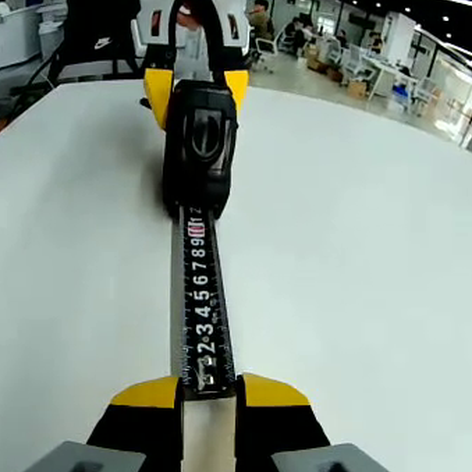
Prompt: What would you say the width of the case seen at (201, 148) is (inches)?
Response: 1.8 in

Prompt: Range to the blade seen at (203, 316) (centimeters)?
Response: 14.0 cm

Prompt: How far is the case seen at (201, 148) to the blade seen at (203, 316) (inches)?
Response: 4.1 in

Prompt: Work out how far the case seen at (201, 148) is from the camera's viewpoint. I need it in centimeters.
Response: 18.1 cm

